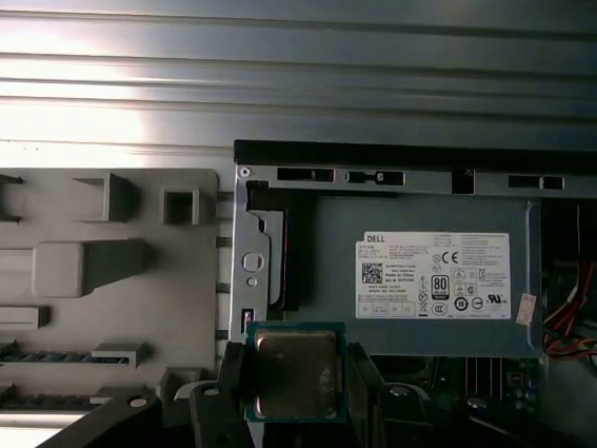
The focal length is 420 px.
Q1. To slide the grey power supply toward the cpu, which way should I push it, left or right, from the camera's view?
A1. Left

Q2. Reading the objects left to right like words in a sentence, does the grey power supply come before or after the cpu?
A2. After

